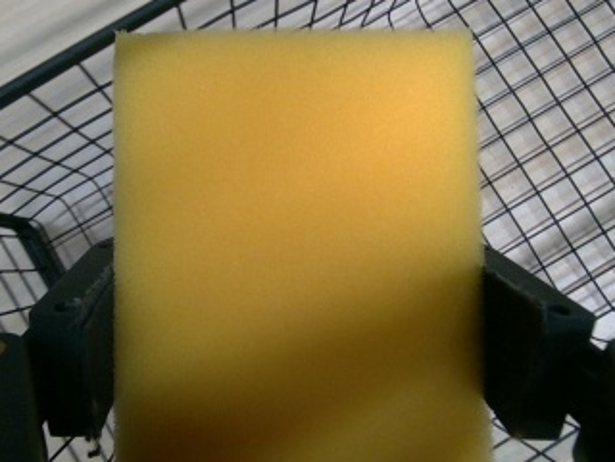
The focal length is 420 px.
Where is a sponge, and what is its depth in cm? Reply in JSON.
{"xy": [295, 239], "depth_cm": 6.8}
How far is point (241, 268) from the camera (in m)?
0.068
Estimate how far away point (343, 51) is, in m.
0.068
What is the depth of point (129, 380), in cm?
6.9
